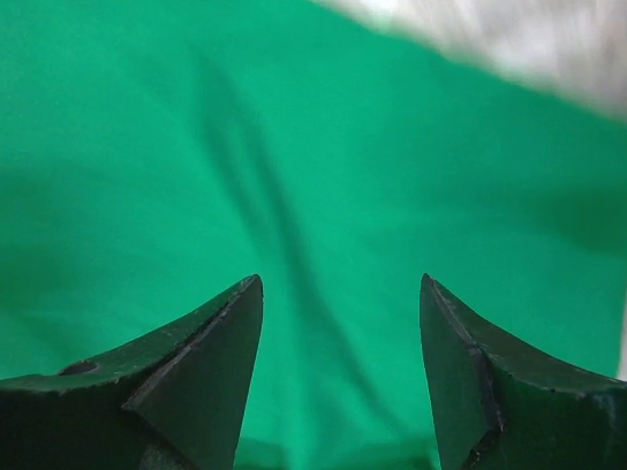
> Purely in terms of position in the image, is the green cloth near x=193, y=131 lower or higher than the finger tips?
higher
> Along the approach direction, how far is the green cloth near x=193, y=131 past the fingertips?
approx. 11 centimetres
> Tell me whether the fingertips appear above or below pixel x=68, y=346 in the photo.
above
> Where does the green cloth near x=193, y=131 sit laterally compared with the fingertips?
8 centimetres to the left
